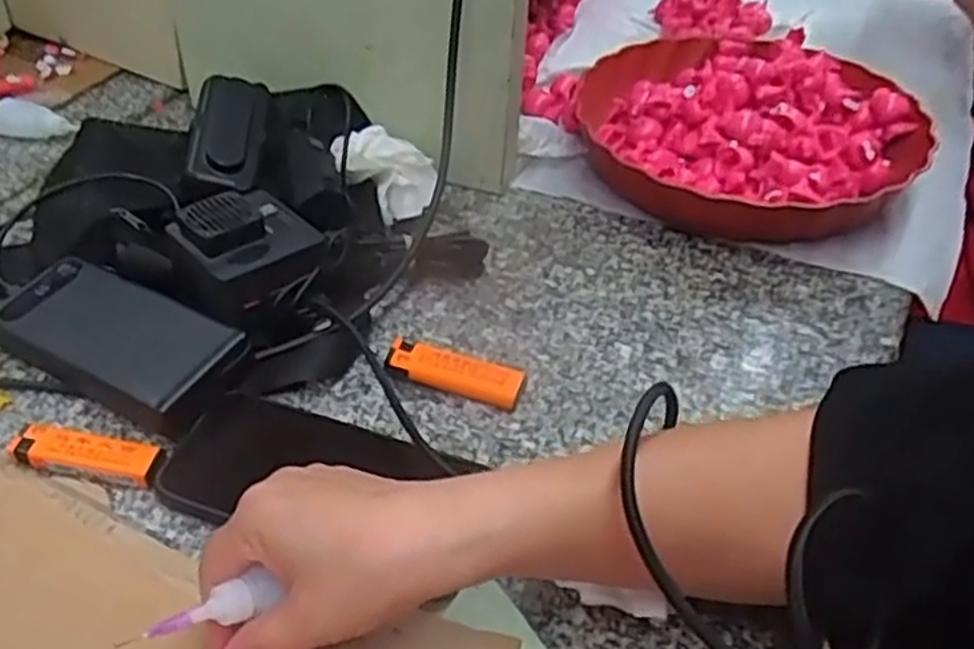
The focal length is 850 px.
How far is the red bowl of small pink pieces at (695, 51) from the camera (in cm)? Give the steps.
Edge pixels: (574, 109), (929, 164)
Physical size ≈ 26.3 cm
Size in pixels = √((929 − 574)² + (164 − 109)²) = 359 px
Depth = focal length × physical size / size in pixels = 850 × 26.3 / 359 = 62.3 cm
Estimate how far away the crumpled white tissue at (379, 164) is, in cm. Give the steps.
Edge pixels: (350, 133), (421, 215)
Physical size ≈ 7.6 cm
Size in pixels = √((421 − 350)² + (215 − 133)²) = 108 px
Depth = focal length × physical size / size in pixels = 850 × 7.6 / 108 = 59.8 cm
